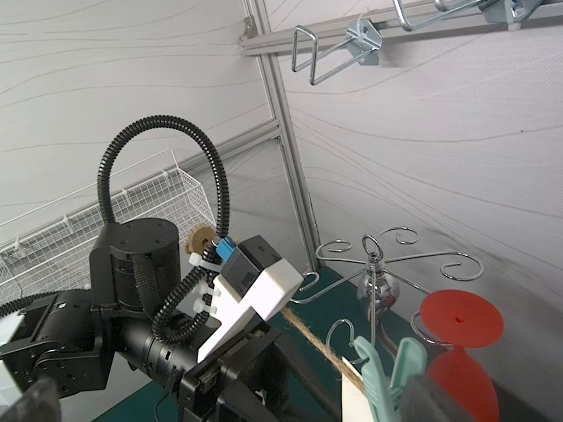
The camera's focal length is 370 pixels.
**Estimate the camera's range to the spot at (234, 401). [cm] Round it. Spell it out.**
twenty-four centimetres

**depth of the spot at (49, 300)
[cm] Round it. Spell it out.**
thirty-one centimetres

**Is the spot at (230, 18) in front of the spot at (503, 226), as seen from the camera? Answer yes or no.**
no

